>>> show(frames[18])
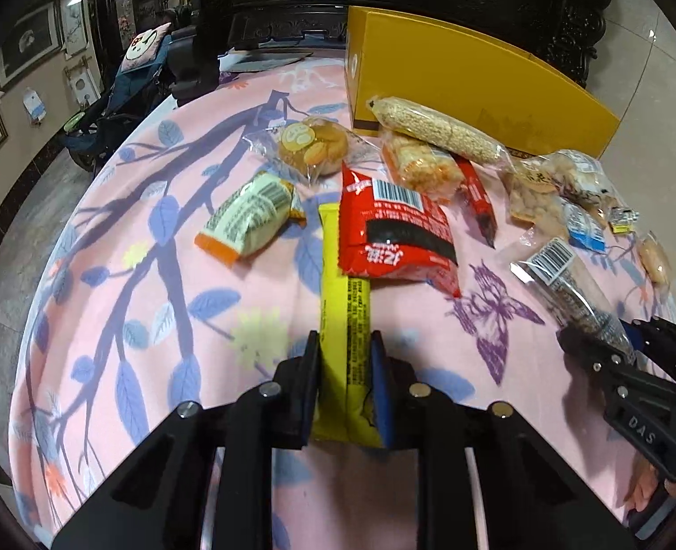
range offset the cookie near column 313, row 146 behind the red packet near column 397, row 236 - 2 inches.
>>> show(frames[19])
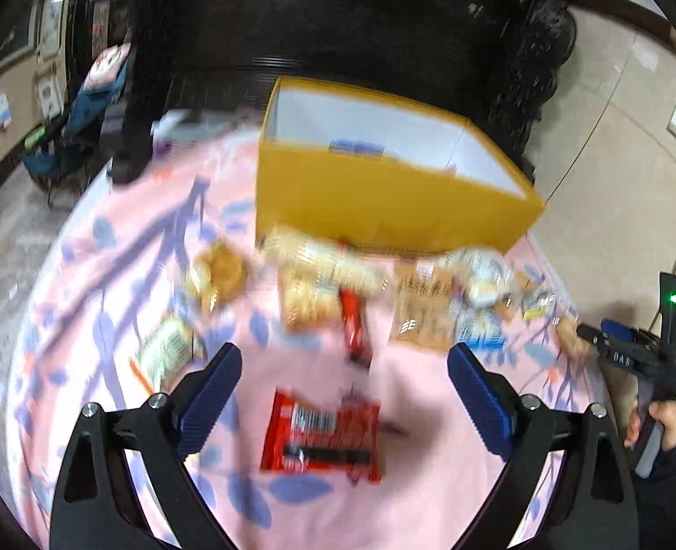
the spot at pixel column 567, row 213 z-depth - 14 inches.
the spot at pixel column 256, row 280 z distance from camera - 10 inches.
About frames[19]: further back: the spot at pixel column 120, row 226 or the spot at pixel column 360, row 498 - The spot at pixel column 120, row 226.
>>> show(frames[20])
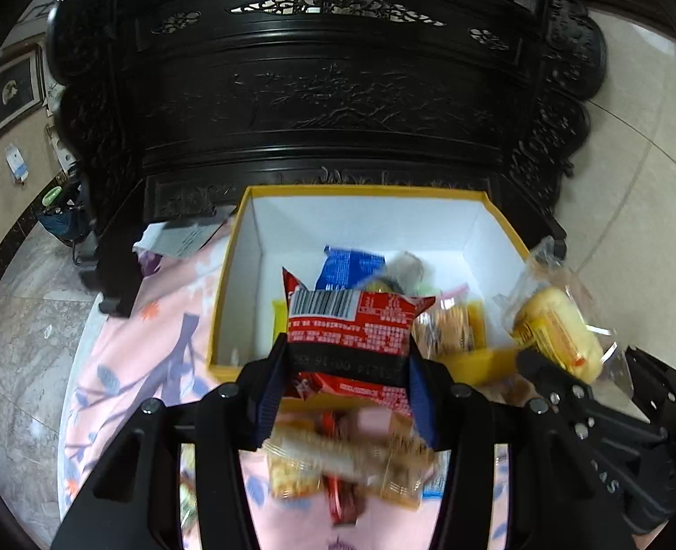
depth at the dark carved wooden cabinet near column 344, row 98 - 12 inches.
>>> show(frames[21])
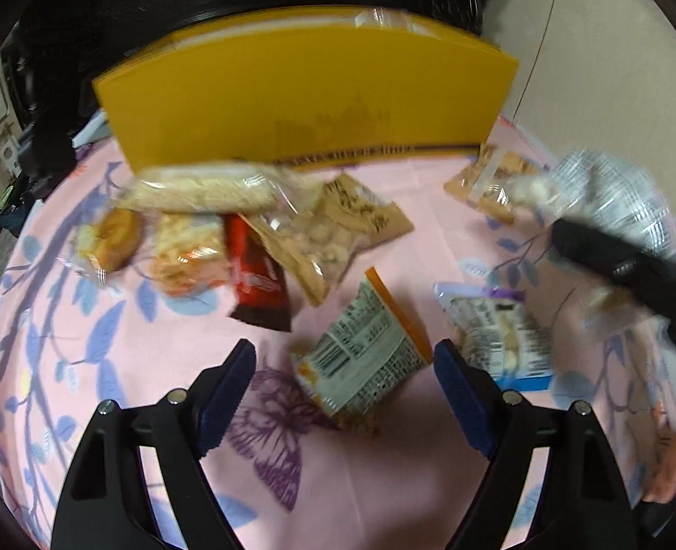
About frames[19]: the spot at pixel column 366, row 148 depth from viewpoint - 14 inches.
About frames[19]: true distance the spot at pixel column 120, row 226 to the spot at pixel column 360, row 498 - 14 inches.
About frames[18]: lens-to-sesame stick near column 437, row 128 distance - 6 inches.
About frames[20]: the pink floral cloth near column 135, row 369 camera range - 10 inches.
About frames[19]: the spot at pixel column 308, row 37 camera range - 12 inches.
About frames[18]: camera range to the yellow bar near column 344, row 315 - 4 inches.
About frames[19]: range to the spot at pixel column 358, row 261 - 9 inches.
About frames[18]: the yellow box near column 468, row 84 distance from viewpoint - 7 inches.
